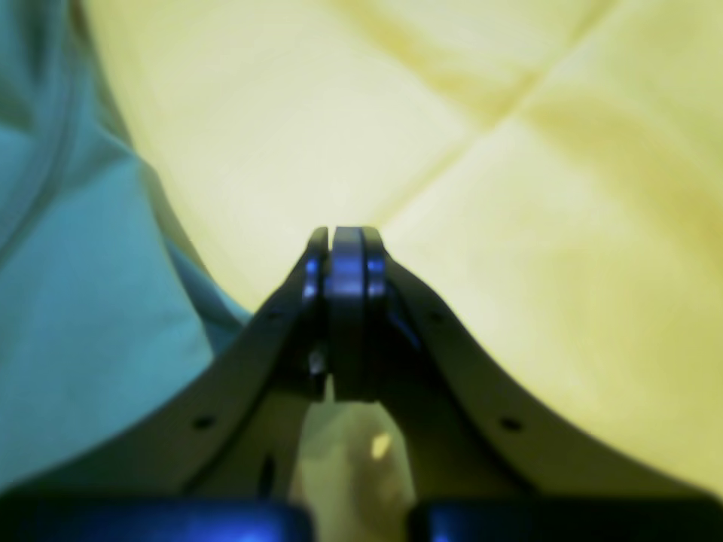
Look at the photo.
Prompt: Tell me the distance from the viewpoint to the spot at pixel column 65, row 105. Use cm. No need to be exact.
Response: I'd estimate 17 cm.

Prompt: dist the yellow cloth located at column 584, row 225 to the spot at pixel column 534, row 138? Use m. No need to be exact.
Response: Straight line: 0.04 m.

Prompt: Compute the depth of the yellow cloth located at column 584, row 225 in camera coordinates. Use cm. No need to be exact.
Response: Around 18 cm.

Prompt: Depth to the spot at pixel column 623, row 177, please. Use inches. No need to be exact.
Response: Estimated at 7 in.

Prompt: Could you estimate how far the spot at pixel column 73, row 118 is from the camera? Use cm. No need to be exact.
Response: The camera is 17 cm from the spot at pixel column 73, row 118.

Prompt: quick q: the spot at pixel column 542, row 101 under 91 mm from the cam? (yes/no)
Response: no

